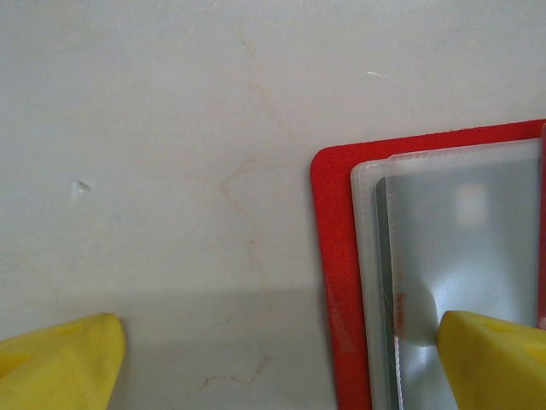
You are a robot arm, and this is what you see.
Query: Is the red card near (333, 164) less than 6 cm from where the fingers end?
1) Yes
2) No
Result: 1) Yes
